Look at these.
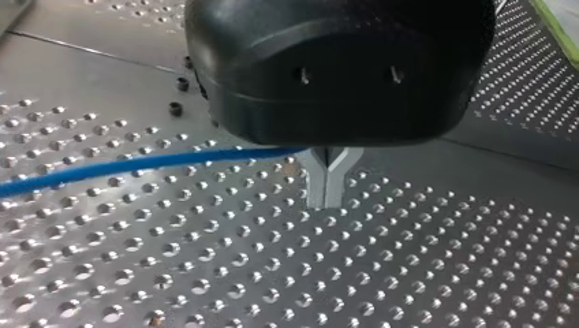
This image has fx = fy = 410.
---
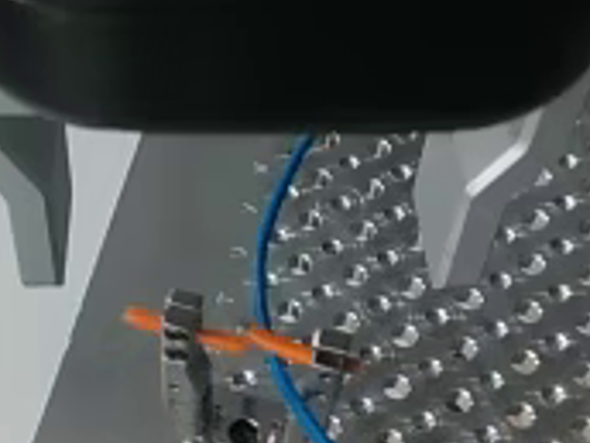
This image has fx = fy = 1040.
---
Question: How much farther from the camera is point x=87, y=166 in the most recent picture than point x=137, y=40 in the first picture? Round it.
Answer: 6 centimetres.

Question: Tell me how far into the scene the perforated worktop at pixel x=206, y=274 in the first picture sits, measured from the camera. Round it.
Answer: About 23 centimetres.

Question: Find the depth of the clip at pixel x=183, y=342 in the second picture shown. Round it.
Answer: About 18 centimetres.

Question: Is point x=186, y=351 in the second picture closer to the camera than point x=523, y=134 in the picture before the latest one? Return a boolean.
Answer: True

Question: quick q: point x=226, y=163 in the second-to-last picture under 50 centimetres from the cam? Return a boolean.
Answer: True

